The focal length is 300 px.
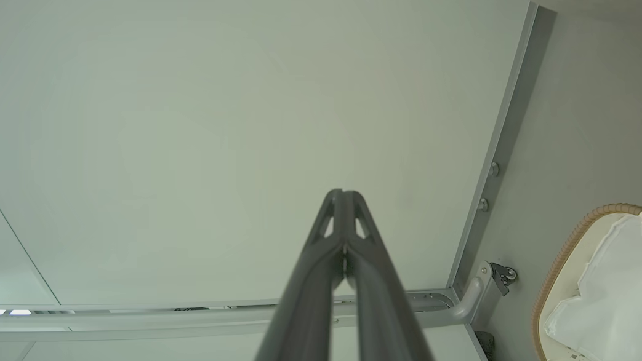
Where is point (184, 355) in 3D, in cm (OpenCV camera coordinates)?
(-33.5, 43.4, 75.7)

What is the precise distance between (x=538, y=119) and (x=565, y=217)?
21.2 cm

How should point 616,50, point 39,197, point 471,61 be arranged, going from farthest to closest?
point 39,197 → point 471,61 → point 616,50

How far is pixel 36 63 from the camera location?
542 millimetres

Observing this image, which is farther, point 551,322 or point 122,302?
point 122,302

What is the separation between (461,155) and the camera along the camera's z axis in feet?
2.259

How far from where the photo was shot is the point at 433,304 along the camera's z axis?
89.2cm

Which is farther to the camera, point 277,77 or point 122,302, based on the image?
point 122,302

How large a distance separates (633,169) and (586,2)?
35.7 cm

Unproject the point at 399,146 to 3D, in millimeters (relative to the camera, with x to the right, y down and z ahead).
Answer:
(177, -77, 672)

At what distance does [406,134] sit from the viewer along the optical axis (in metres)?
0.657

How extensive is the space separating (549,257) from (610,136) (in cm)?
27.0

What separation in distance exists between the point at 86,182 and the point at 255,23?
505mm

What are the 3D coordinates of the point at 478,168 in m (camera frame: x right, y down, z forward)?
(0.381, -0.029, 0.708)

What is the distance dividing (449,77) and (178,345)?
2.966 ft

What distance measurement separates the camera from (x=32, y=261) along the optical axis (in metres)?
0.769

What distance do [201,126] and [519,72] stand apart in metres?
0.689

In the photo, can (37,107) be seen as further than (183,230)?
No

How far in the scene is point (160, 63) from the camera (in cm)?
55.8

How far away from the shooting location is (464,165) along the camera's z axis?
0.703 m

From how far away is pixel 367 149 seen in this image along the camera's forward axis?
0.672 metres

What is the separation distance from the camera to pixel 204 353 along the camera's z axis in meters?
0.764

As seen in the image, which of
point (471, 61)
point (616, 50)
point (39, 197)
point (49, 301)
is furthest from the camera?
point (49, 301)
